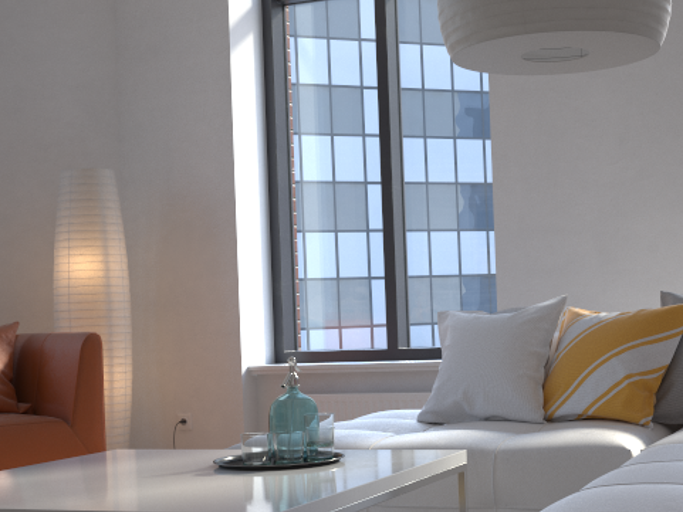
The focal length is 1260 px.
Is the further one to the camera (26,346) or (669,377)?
(26,346)

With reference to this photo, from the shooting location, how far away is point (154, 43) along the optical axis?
636 centimetres

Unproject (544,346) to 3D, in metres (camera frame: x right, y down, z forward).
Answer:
(0.71, 0.32, 4.37)

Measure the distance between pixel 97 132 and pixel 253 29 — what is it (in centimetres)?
93

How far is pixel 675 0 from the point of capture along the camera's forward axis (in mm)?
5288

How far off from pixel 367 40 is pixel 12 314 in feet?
7.23

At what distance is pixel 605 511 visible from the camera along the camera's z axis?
7.51 feet

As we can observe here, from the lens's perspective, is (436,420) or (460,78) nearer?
(436,420)

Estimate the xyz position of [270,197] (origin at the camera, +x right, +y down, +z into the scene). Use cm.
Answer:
(-36, -29, 645)

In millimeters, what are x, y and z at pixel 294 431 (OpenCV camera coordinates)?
(-115, 437, 3119)

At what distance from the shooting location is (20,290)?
6.22 meters

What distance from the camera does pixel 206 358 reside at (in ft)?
20.3

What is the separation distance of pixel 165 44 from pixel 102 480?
12.2 feet

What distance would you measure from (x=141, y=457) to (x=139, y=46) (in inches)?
132

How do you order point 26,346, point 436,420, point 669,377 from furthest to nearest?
point 26,346, point 436,420, point 669,377

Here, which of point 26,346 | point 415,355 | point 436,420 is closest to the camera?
point 436,420

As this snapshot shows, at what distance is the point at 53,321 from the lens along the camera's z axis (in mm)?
6258

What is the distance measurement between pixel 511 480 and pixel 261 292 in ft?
9.49

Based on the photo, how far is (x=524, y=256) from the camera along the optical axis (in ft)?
18.1

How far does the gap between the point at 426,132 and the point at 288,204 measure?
826mm

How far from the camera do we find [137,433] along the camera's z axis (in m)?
6.33

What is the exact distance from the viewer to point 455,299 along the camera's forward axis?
20.2 ft

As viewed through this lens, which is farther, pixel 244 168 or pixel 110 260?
pixel 244 168
